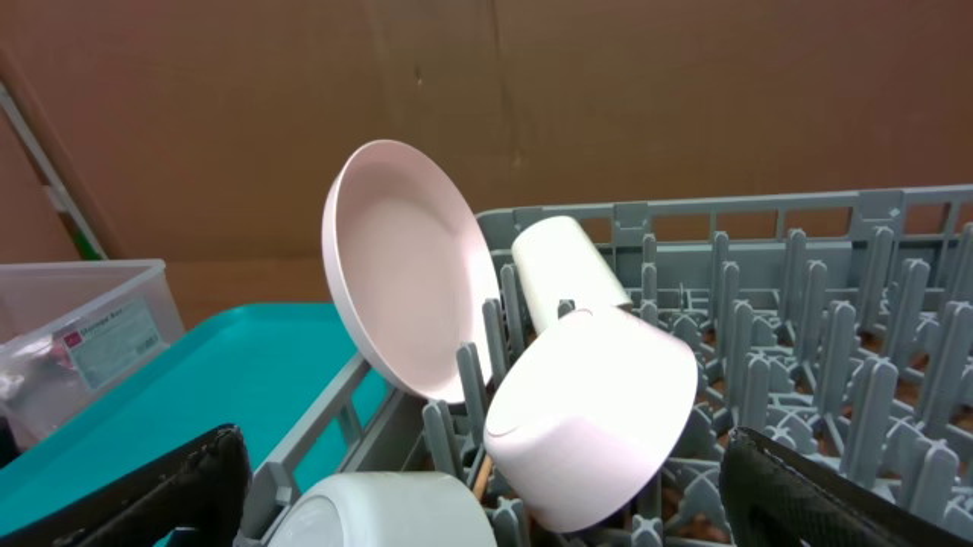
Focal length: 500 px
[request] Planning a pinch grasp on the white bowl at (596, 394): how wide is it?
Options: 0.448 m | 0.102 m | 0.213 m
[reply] 0.102 m
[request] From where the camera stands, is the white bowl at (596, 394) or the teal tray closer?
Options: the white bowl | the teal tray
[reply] the white bowl
